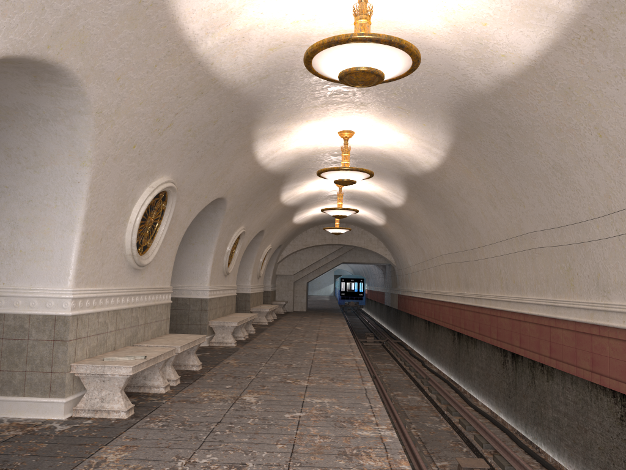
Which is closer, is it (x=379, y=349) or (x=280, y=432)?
(x=280, y=432)

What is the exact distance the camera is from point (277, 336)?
13581 mm

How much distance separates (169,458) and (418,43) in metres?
4.69

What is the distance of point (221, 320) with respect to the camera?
1155cm

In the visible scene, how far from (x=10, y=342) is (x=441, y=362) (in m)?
12.2

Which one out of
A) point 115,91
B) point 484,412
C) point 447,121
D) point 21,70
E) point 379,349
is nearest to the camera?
point 21,70

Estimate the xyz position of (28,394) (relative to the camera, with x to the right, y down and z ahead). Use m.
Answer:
(-2.71, 1.52, 5.16)

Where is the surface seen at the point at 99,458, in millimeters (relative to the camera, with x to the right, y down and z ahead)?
(-1593, 1666, 4041)

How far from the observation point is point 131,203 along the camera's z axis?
6262 millimetres

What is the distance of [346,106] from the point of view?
8.13 meters

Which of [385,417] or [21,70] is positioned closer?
[21,70]

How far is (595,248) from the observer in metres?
6.18

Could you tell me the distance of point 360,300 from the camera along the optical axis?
4342 cm

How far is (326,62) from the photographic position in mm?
4560

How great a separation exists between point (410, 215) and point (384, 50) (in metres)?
10.8

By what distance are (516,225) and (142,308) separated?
5633mm

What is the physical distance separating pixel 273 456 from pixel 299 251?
20536mm

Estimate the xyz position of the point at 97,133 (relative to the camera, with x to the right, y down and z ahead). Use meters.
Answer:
(-1.92, -0.90, 4.84)

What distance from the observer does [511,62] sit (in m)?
5.41

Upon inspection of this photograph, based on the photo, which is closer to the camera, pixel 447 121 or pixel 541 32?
pixel 541 32

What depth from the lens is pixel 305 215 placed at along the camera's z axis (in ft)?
63.4

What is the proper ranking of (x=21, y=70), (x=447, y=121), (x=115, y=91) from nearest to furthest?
(x=21, y=70), (x=115, y=91), (x=447, y=121)

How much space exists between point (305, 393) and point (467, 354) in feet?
22.5
